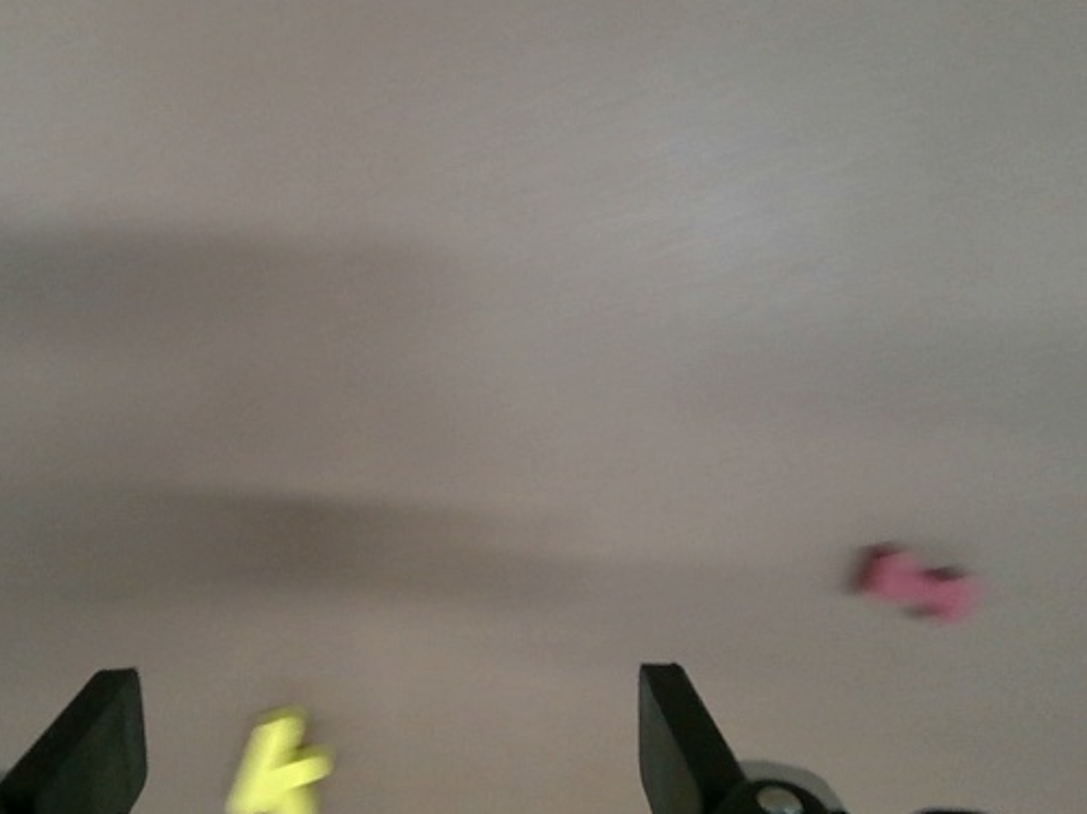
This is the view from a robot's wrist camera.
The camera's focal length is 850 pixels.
Tell me how far into the scene the red letter at [913, 581] sits, measured from the camera. 26.3 cm
How long is the red letter at [913, 581] in reality? 4.1 cm
Width across the red letter at [913, 581], please. 1.8 cm
